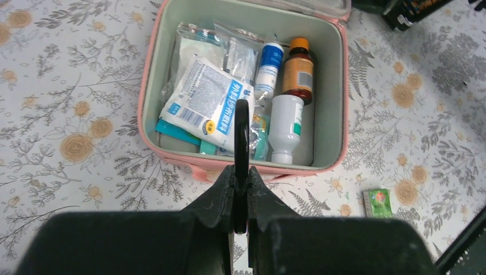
### Dragging the mouse pointer from the brown bottle at pixel (299,65) to the white gauze packet at pixel (198,110) in this image, which way would it move, left or right?
left

### Moving your eyes upward from the bottom of the picture, which do you hit first: the brown bottle at pixel (299,65) or the white gauze packet at pixel (198,110)?
the white gauze packet

### In the camera image, the white gauze packet at pixel (198,110) is present on which side of the white bottle at pixel (287,104): right or left?
left

